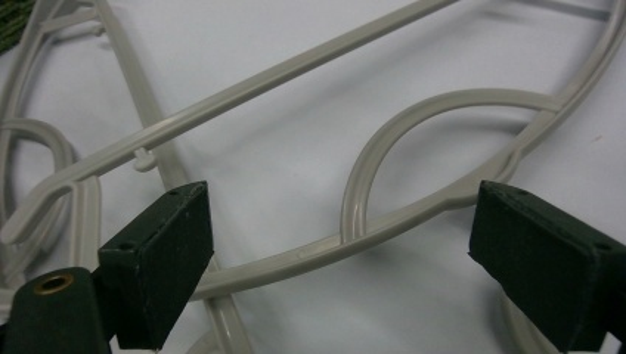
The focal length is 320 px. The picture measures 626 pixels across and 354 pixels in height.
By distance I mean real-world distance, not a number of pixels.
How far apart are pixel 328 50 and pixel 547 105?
0.12m

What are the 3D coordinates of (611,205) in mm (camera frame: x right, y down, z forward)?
(124, 12, 132)

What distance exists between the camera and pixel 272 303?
0.439ft

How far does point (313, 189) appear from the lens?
15.8cm

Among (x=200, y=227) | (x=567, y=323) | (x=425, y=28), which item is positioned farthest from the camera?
(x=425, y=28)

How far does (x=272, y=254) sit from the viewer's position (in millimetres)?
145

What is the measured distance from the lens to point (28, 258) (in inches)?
6.11

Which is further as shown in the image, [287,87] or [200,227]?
[287,87]

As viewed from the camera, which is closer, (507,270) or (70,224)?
(507,270)

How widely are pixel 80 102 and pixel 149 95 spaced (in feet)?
0.17

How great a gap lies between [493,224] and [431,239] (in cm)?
5.4

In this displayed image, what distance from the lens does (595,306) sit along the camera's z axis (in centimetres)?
6.1

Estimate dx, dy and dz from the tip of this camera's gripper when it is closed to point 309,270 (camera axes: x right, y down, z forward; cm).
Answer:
(-1.0, 3.2, 1.8)

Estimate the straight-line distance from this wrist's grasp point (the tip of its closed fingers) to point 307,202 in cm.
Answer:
4.5

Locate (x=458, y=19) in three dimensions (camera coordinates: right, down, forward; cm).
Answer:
(9.4, -10.1, 20.6)

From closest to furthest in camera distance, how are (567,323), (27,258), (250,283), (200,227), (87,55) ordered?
(567,323) → (200,227) → (250,283) → (27,258) → (87,55)

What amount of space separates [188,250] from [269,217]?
0.242ft

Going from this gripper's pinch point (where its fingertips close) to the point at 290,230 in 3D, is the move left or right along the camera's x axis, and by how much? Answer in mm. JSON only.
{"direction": "left", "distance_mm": 19}

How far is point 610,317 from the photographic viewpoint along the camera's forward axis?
0.06 metres

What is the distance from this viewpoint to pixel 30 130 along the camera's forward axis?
0.21 m

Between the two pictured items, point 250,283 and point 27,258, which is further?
point 27,258

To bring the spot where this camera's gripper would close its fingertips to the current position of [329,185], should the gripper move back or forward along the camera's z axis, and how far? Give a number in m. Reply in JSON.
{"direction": "forward", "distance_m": 0.046}

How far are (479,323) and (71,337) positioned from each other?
0.409 ft

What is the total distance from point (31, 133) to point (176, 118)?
0.404 ft

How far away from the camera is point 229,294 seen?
134 mm

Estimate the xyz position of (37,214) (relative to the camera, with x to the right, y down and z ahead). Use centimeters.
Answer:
(-11.6, 1.6, 13.5)

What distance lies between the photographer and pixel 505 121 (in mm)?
161
